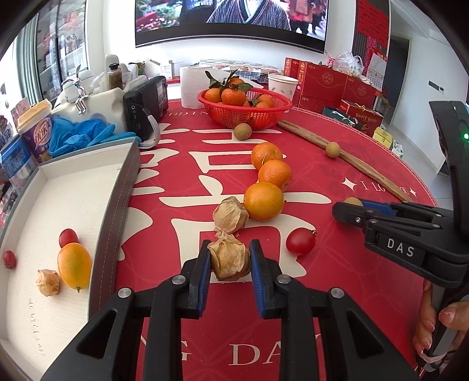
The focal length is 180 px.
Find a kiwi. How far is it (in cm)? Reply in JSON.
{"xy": [242, 131], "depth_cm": 25.3}
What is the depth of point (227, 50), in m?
1.288
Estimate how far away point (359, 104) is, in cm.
113.4
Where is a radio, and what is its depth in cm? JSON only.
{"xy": [147, 110], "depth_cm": 21.3}
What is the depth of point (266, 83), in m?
1.282
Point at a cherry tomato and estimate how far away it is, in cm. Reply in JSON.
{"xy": [300, 241], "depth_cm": 13.1}
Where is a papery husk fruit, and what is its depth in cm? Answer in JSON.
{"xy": [230, 258], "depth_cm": 10.3}
